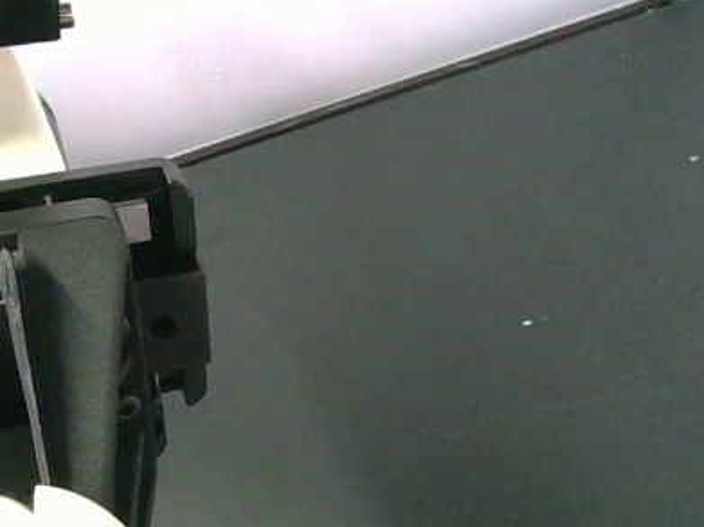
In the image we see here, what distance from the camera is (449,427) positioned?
0.53 meters

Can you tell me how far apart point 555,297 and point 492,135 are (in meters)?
0.18

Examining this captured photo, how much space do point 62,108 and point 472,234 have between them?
362 mm

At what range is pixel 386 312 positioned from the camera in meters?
0.59

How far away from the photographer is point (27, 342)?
128mm

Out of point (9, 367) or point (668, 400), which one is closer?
point (9, 367)

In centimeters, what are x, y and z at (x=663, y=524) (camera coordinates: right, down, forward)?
(18.1, 15.4, 48.4)

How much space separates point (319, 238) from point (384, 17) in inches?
9.87

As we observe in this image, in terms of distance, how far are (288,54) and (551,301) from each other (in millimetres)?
333

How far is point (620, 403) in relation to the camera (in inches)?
21.16

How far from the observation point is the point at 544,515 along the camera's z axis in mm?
487

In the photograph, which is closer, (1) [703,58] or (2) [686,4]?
(1) [703,58]

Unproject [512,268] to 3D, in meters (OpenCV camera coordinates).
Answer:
(0.118, 0.005, 0.613)

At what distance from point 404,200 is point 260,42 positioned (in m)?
0.20

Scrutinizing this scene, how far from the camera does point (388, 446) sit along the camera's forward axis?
517 mm

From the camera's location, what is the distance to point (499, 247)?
24.73 inches

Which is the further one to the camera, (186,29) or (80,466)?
(186,29)

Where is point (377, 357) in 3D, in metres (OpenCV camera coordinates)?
(0.016, 0.067, 0.562)

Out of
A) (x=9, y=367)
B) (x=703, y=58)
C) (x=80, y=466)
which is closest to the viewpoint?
(x=80, y=466)

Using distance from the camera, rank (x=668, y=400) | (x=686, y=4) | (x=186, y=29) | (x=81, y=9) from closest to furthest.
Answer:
(x=668, y=400), (x=81, y=9), (x=186, y=29), (x=686, y=4)

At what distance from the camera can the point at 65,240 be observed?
0.457 feet

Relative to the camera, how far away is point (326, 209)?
65.8cm

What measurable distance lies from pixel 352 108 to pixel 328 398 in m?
0.31
